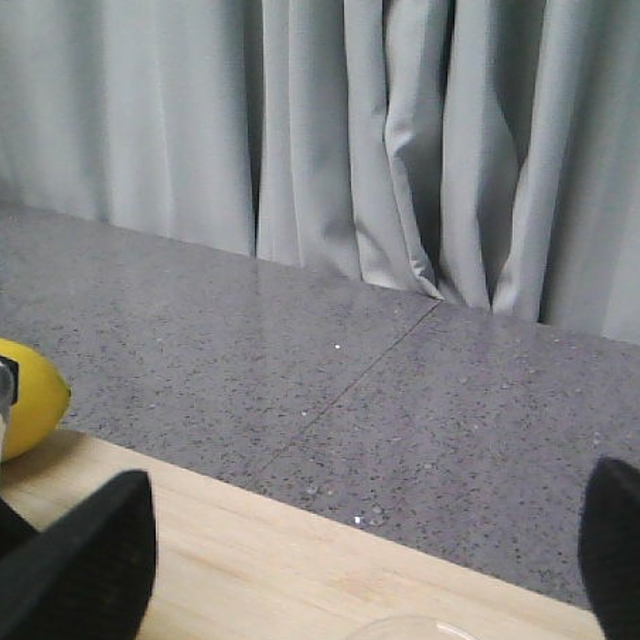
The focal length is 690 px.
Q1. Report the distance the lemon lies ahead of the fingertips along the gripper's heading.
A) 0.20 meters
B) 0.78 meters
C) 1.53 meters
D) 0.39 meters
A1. A) 0.20 meters

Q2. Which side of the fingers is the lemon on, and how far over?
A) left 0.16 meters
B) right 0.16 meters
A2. A) left 0.16 meters

